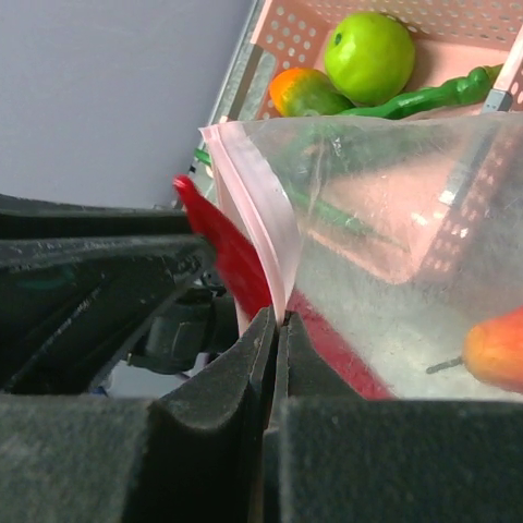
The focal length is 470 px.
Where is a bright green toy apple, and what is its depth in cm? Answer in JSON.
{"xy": [372, 46], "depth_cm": 40.0}
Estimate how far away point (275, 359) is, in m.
0.105
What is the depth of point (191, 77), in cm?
69.4
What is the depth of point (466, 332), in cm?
24.8
